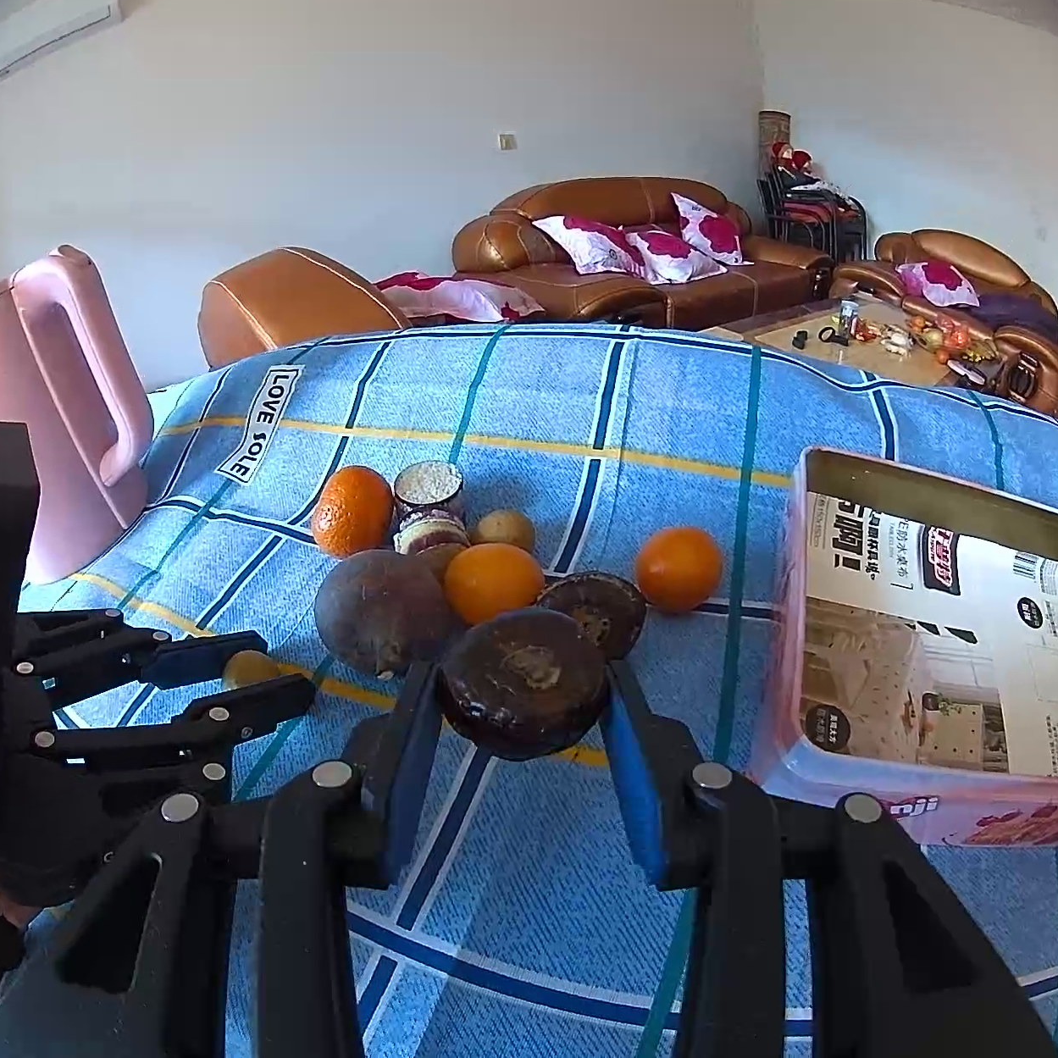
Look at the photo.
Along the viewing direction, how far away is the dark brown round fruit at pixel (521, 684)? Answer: 106 mm.
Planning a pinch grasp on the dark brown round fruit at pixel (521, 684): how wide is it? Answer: 35 mm.
